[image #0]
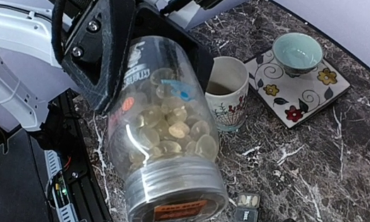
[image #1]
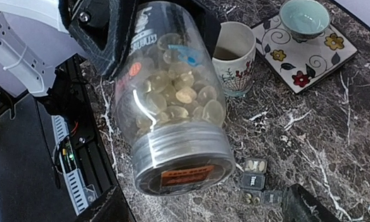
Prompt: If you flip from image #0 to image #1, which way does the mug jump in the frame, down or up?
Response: Up.

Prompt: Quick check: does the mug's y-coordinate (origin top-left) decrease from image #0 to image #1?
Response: Yes.

